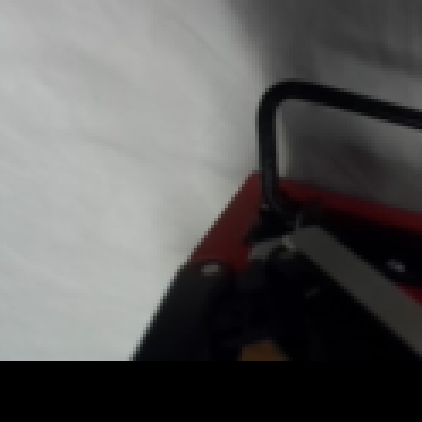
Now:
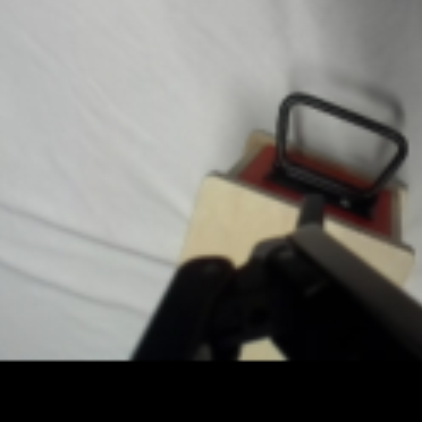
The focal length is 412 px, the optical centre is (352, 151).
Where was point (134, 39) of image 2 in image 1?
[14, 166]
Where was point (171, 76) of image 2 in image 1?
[80, 208]
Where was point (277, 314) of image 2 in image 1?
on the gripper
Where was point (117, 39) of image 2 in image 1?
out of view
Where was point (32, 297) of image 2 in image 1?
out of view
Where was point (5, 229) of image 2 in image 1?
out of view
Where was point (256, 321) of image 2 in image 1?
on the gripper
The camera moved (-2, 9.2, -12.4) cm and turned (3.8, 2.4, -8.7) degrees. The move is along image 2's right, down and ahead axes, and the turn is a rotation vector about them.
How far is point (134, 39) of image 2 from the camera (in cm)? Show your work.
Match in image 1: (14, 166)
Lens distortion: small
With the camera's turn undone = (14, 166) rotated by (-3.8, -2.4, 8.7) degrees = (-16, 140)
Disparity in x = -16 − 134 = -150 px
Pixels from centre = -16 − 352 = -368 px
Depth = (focal length × move right − pixels from centre × move ahead) ÷ disparity = (412 × (-2) − (-368) × (-12.4)) ÷ (-150) = (-824 − 4563.2) ÷ (-150) = -5387.2 ÷ (-150) = 35.9 cm
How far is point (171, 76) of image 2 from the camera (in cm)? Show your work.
Match in image 1: (80, 208)
Lens distortion: small
With the camera's turn undone = (80, 208) rotated by (-3.8, -2.4, 8.7) degrees = (44, 193)
Disparity in x = 44 − 171 = -127 px
Pixels from centre = 44 − 352 = -308 px
Depth = (focal length × move right − pixels from centre × move ahead) ÷ disparity = (412 × (-2) − (-308) × (-12.4)) ÷ (-127) = (-824 − 3819.2) ÷ (-127) = -4643.2 ÷ (-127) = 36.6 cm
